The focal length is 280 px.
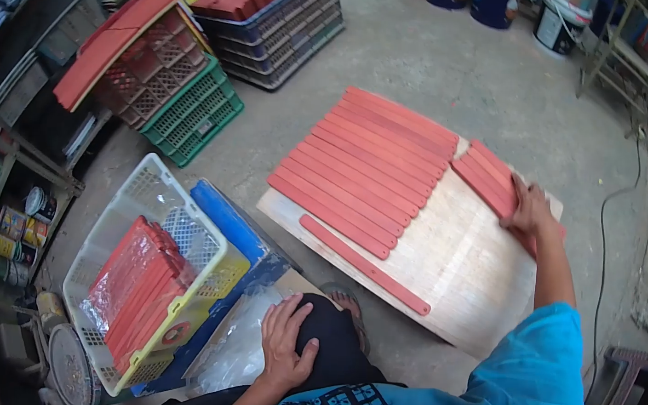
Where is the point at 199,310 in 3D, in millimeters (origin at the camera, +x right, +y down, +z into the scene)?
(-265, 227, 528)

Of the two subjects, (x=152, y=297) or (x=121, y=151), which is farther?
(x=121, y=151)

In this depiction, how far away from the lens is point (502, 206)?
19.46 inches

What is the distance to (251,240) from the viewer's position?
0.619 metres

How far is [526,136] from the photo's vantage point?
890mm

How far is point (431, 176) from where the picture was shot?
553 mm

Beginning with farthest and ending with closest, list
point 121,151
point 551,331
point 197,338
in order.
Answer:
1. point 121,151
2. point 197,338
3. point 551,331

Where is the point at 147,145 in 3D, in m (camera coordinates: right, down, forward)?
(-1.004, -0.326, 1.355)

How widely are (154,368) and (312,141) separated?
2.130ft

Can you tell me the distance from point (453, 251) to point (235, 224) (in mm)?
480

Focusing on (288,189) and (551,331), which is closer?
(551,331)

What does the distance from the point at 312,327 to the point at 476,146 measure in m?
0.513

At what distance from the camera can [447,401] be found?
21.0 cm

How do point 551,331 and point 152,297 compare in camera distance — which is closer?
point 551,331

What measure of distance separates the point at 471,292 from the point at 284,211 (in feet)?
1.354

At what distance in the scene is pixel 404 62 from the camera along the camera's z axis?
44.25 inches

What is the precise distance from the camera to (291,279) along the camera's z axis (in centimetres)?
73.1

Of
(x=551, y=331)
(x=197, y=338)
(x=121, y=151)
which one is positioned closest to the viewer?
(x=551, y=331)

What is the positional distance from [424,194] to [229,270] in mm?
443

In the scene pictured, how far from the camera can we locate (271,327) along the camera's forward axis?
0.378 m

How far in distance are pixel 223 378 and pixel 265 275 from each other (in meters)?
0.318

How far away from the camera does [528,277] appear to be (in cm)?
45.7

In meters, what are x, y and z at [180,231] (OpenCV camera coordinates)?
(-0.368, 0.074, 0.658)
